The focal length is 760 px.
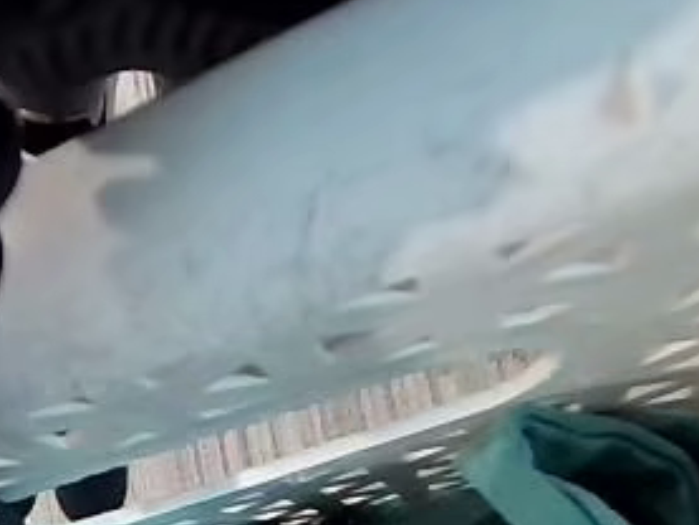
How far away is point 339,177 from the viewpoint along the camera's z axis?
0.236 feet

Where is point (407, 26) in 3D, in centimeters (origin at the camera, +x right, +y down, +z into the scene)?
(0.4, -1.9, 7.0)

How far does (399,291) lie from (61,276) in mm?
34

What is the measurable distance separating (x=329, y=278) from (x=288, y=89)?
18mm

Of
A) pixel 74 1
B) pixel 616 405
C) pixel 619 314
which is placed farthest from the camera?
pixel 616 405

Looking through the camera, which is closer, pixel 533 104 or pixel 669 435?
pixel 533 104

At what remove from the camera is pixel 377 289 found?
77mm

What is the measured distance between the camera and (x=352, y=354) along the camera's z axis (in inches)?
3.53

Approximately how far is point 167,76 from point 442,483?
0.122 metres

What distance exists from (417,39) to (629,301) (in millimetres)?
47

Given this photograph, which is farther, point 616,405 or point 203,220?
point 616,405

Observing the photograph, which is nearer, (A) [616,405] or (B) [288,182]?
(B) [288,182]

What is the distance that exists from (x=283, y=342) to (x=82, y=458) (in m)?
0.038

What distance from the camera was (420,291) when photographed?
0.079m

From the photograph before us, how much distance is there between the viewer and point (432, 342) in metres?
0.094

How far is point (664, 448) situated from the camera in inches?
6.15

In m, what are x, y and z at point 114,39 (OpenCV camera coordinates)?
(-0.021, -0.020, 0.068)

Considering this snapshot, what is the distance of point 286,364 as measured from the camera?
0.283 ft

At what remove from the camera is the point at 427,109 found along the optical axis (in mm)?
71

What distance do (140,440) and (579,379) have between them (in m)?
0.072

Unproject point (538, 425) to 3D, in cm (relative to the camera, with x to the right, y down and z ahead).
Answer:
(3.3, 3.0, 14.7)

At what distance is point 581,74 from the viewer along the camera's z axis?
0.228ft

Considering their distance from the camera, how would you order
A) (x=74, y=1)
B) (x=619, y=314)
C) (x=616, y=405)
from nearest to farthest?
(x=74, y=1) → (x=619, y=314) → (x=616, y=405)
